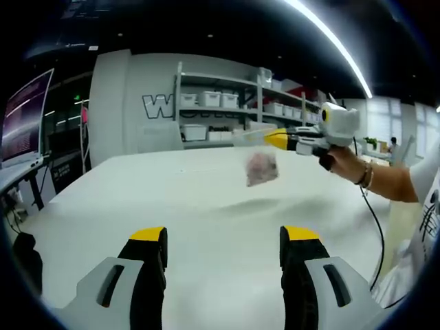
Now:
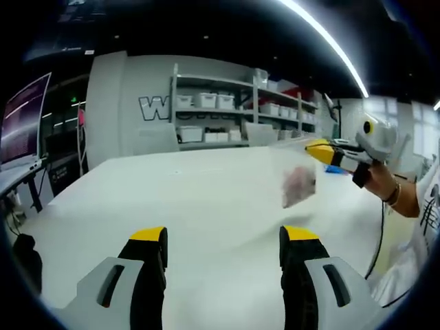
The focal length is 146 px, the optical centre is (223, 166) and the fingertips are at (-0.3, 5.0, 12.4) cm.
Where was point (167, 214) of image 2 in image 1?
[168, 213]
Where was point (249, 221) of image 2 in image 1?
[254, 222]
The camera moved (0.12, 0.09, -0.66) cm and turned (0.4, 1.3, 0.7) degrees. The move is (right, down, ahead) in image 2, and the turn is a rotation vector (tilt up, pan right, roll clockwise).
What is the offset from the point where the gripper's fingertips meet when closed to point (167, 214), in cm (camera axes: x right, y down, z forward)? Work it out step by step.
Same point in image 1: (168, 213)
Lens distortion: small
Corrected for the turn = (168, 213) rotated by (-0.4, -1.3, -0.7) degrees = (165, 215)
Parallax in x = 165 − 167 = -2 px, too small to triangulate
Estimated depth ≈ 30.1 cm
Right of the camera ≈ -12.6 cm
Down from the camera ≈ 10.8 cm
Offset = (right, down, depth) − fingertips = (-12.6, 10.8, 30.1) − (-0.3, 5.0, 12.4) = (-12.3, 5.8, 17.7) cm
If I closed now, would that point be between the fingertips? no
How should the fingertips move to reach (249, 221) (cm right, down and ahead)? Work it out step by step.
Same point in image 1: (254, 222)
Lens distortion: small
Corrected for the turn = (254, 222) rotated by (-0.4, -1.3, -0.7) degrees = (251, 223)
Parallax in x = 251 − 249 = 2 px, too small to triangulate
Estimated depth ≈ 28.1 cm
Right of the camera ≈ 5.4 cm
Down from the camera ≈ 11.3 cm
Offset = (right, down, depth) − fingertips = (5.4, 11.3, 28.1) − (-0.3, 5.0, 12.4) = (5.7, 6.3, 15.7) cm
If I closed now, would that point be between the fingertips? no
